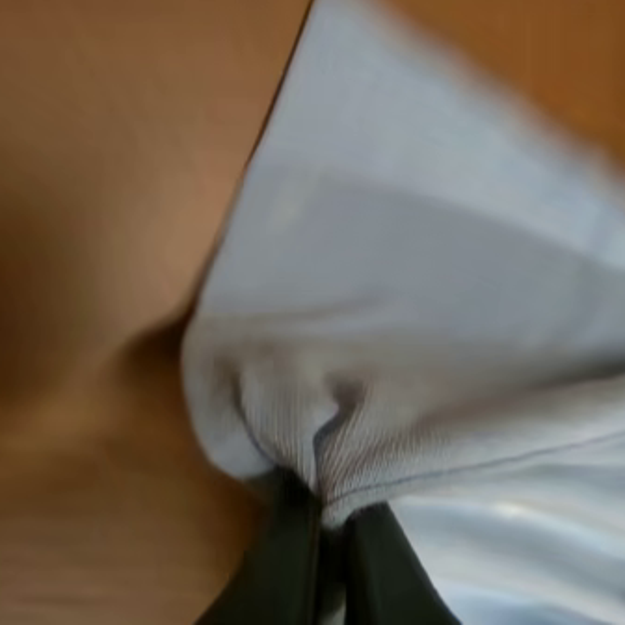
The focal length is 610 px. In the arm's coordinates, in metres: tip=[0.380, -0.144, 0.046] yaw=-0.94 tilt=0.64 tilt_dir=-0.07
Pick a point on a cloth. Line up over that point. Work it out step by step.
Cloth: pixel (464, 307)
Going straight down, the gripper lands at: (236, 438)
Offset right in the picture ≈ 0.070 m
Offset up in the picture ≈ 0.031 m
Picture right, in the arm's axes = (cos(yaw), sin(yaw)) = (cos(-0.94), sin(-0.94)) = (0.590, -0.808)
Picture up, in the arm's axes = (-sin(yaw), cos(yaw)) = (0.808, 0.590)
Move = offset right × picture right + offset up × picture up = 0.070 × (0.590, -0.808) + 0.031 × (0.808, 0.590) = (0.066, -0.038) m
New position = tip + move = (0.380, -0.144) + (0.066, -0.038) = (0.446, -0.182) m
Length of the move = √(0.066² + (-0.038)²) = 0.076 m
Lined up already (within 0.02 m)? 0.076 ≥ 0.02, so no
